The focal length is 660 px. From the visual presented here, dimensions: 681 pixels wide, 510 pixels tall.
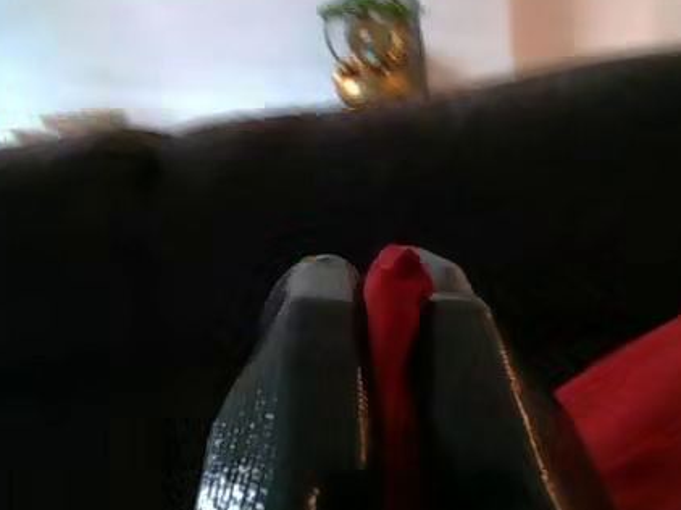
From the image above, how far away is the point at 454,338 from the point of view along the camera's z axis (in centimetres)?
6.6

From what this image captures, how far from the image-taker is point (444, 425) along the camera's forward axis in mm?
59

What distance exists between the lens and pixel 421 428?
0.062 m

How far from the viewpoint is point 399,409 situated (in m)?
0.066

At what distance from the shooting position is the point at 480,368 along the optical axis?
0.207ft

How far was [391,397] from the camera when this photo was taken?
67 millimetres

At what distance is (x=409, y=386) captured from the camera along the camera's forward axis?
67 millimetres

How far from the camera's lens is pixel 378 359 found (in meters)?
0.069

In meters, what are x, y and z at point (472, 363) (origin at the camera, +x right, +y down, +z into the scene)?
(0.013, 0.010, 0.063)

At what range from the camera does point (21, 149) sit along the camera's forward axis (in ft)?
1.927
